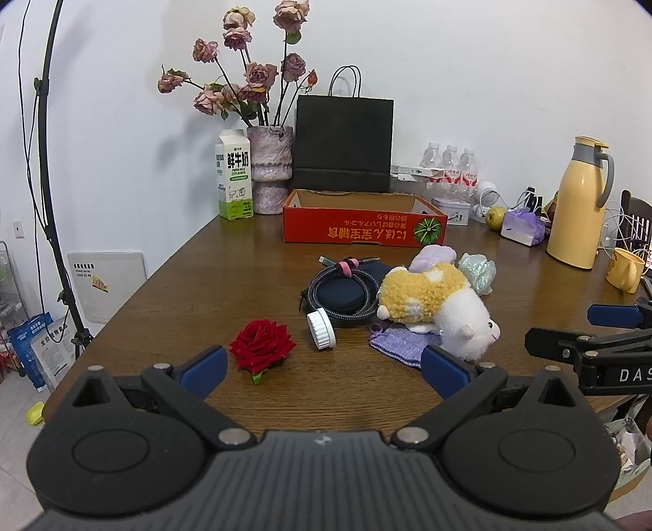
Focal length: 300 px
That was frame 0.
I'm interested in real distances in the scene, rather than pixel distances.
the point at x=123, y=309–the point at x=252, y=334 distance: 21.3cm
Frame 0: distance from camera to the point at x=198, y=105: 56.4cm
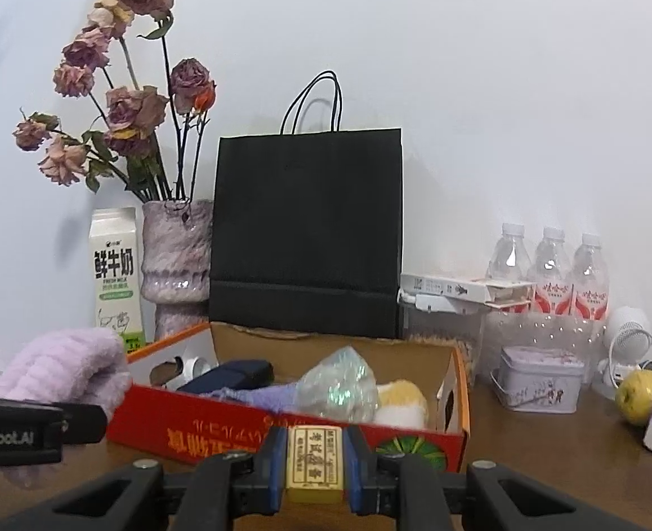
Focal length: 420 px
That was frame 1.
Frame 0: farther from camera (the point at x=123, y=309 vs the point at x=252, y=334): the point at x=123, y=309
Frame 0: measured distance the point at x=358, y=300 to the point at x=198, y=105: 55.8cm
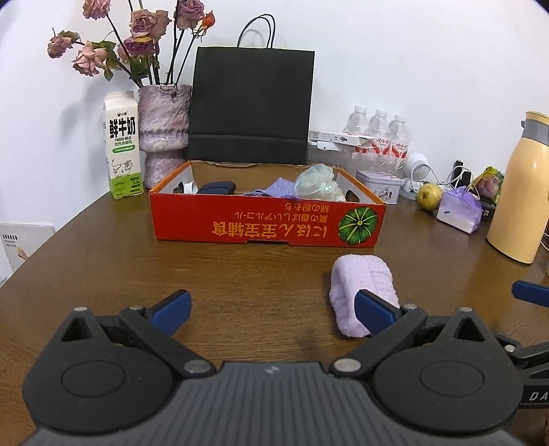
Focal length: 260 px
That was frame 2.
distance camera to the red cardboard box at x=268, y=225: 33.0cm
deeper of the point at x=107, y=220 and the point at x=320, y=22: the point at x=320, y=22
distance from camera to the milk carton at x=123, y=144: 44.0cm
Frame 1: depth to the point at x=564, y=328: 50.0cm
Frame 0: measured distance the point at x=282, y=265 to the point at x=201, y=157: 56.6cm
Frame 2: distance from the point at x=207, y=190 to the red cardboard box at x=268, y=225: 16.7cm
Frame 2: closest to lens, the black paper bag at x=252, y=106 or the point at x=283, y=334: the point at x=283, y=334
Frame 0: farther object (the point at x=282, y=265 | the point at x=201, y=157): the point at x=201, y=157
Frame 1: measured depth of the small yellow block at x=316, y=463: 10.1cm
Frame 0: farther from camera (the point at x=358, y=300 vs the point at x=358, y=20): the point at x=358, y=20
